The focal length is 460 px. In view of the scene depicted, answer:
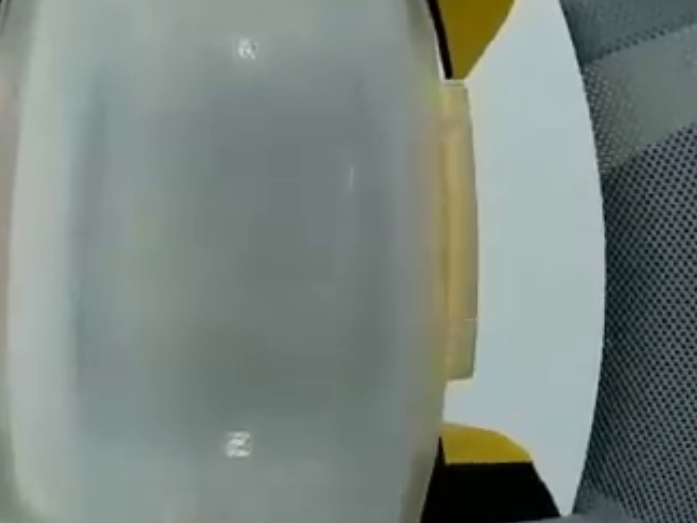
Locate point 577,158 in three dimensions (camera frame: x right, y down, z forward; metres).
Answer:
(0.105, -0.041, 0.182)

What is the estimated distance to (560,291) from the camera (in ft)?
0.58

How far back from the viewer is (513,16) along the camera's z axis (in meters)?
0.18

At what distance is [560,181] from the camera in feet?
0.59

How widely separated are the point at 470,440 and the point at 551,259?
0.10 metres

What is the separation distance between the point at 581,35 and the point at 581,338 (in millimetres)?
149

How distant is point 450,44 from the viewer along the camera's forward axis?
0.10m

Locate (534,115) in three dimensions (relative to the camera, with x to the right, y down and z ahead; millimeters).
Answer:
(83, -58, 178)

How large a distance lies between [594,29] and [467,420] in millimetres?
195

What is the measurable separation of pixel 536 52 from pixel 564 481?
19.0 centimetres

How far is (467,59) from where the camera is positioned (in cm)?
10.2

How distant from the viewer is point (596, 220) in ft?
0.60

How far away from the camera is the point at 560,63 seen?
0.18 meters

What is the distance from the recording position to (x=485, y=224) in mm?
171

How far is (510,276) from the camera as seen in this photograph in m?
0.17

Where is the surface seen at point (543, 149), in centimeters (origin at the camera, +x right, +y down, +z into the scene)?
(8.5, -4.4, 17.8)
